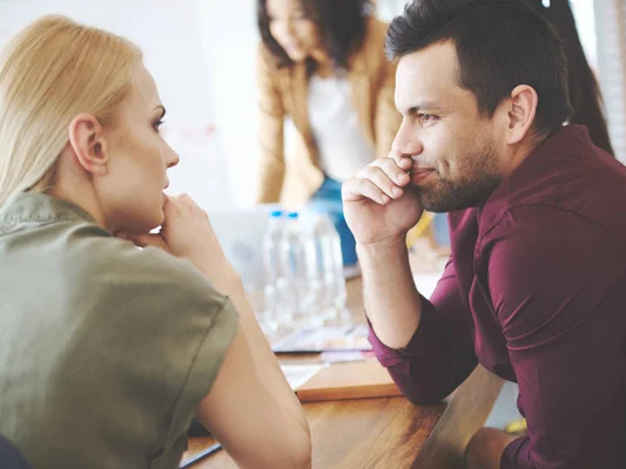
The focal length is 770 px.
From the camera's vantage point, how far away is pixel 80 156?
869 millimetres

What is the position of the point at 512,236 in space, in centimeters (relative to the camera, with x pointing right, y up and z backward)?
(28, 0, -110)

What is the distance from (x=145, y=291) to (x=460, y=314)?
2.73 ft

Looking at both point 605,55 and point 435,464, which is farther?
point 605,55

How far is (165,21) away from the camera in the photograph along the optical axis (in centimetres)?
425

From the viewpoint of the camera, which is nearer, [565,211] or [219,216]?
[565,211]

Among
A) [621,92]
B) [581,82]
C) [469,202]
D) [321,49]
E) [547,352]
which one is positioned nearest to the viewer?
[547,352]

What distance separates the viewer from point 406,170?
4.40ft

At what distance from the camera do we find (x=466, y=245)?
141 centimetres

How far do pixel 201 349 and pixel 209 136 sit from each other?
145 inches

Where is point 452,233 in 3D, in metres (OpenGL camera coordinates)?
(0.26, 0.00, -1.43)

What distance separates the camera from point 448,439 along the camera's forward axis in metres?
1.22

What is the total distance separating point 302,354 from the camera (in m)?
1.55

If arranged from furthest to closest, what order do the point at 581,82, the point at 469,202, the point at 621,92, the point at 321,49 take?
1. the point at 621,92
2. the point at 321,49
3. the point at 581,82
4. the point at 469,202

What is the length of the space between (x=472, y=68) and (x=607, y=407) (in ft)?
1.81

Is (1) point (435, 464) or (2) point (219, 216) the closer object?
(1) point (435, 464)

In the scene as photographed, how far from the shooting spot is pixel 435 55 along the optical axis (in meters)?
1.25

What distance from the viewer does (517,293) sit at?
42.5 inches

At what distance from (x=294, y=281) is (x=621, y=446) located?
3.66 ft

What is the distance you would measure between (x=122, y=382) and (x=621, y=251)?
70 centimetres

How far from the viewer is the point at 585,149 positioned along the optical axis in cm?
118

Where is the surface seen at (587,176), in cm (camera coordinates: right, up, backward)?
(40, 8, -111)

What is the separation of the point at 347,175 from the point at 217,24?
6.41ft
